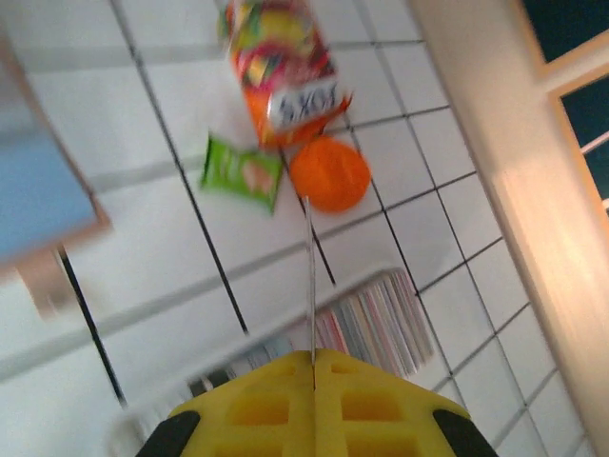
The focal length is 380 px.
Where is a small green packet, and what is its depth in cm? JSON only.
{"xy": [248, 173], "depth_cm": 32.4}
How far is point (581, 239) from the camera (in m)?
0.486
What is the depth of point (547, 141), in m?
0.483
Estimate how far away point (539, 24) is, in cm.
45.3
